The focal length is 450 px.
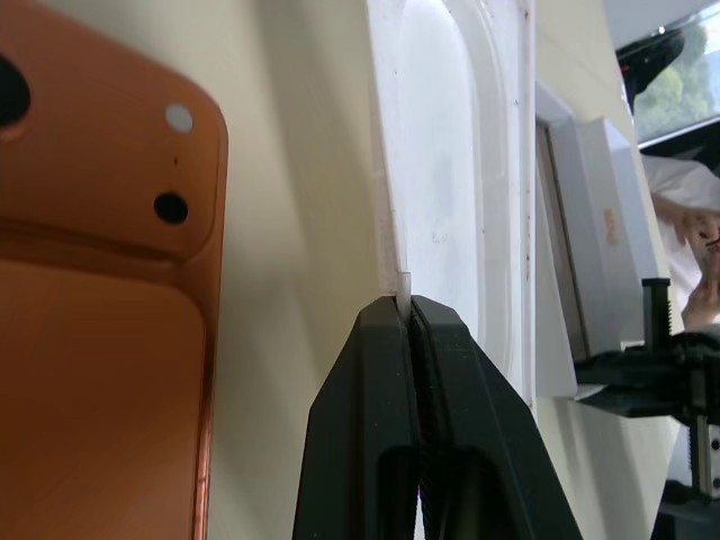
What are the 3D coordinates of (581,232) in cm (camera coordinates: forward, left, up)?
(32.6, -16.3, 2.9)

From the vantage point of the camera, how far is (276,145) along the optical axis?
12.7 centimetres

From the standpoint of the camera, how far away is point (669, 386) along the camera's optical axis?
242 millimetres

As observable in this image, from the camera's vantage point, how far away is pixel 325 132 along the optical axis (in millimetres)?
145

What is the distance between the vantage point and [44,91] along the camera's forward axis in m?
0.076

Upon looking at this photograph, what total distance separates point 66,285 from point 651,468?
0.453 m

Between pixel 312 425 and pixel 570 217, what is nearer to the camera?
pixel 312 425

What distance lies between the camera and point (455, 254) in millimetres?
152

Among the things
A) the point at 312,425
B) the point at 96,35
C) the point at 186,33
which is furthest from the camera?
the point at 186,33

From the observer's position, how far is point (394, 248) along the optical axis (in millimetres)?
97

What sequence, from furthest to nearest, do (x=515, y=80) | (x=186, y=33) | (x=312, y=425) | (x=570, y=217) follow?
(x=570, y=217), (x=515, y=80), (x=186, y=33), (x=312, y=425)

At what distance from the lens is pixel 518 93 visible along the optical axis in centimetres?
15.6

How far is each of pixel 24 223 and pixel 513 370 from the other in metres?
0.147

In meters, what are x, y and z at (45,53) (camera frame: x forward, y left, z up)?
(0.077, 0.056, 0.039)

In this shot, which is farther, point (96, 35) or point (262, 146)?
point (262, 146)

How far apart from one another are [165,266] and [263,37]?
0.081 metres

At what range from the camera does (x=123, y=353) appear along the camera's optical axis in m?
0.079

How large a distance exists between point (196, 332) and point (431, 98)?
10.3cm

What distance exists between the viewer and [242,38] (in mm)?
125

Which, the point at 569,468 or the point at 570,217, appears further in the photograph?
the point at 570,217

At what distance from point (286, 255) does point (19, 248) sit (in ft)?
0.202

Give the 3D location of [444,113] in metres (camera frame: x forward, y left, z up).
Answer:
(0.147, -0.028, 0.053)
